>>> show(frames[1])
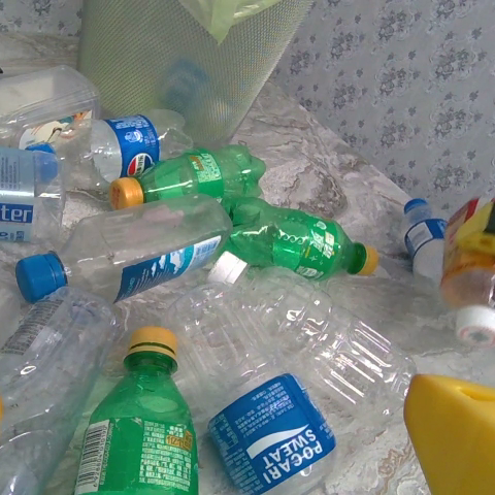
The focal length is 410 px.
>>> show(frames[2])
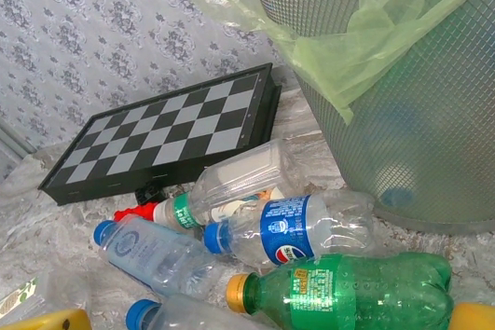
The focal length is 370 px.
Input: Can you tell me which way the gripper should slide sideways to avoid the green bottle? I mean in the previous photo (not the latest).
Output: right
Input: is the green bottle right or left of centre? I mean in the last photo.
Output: right
